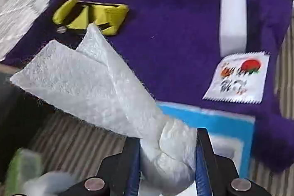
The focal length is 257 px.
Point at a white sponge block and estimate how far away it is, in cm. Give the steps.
Position in the image: (233, 20)
Opposite edges: (219, 19), (246, 19)
Apparent span = 246 − 219 = 27 px
True span ≈ 3.0 cm
Depth = focal length × true span / apparent span = 257 × 3.0 / 27 = 28.6 cm
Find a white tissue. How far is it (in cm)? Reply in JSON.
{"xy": [104, 87], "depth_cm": 10.8}
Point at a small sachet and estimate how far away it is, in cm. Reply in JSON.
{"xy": [238, 78], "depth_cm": 26.7}
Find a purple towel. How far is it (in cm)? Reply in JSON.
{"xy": [174, 45], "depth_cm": 33.3}
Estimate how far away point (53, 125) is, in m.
0.28
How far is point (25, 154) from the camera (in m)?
0.20
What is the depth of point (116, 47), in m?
0.34
